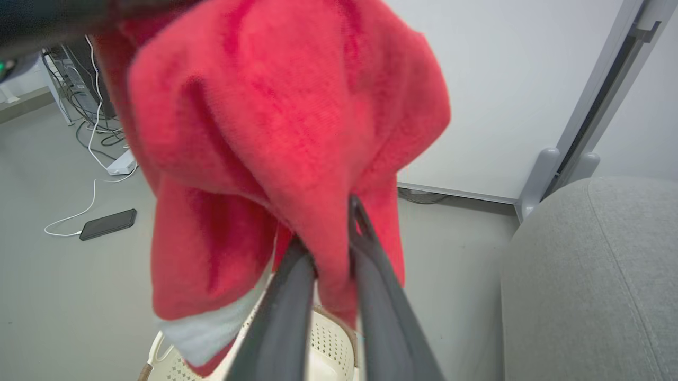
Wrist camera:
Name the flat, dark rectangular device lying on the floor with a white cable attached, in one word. Phone
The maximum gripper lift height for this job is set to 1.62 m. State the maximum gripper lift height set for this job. The maximum gripper lift height is 1.62 m.
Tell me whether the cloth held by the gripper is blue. No, the cloth held by the gripper is red.
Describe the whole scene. A gripper holds a bunched-up, soft red cloth above a cream-colored basket with holes in it. Around it is a grey floor with a dark phone and some cables on the left, and a rounded grey upholstered piece on the right. White panels stand in the background.
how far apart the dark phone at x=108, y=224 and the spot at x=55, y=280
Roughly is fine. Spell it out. twenty centimetres
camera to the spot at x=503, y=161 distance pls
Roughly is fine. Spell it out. sixty-one centimetres
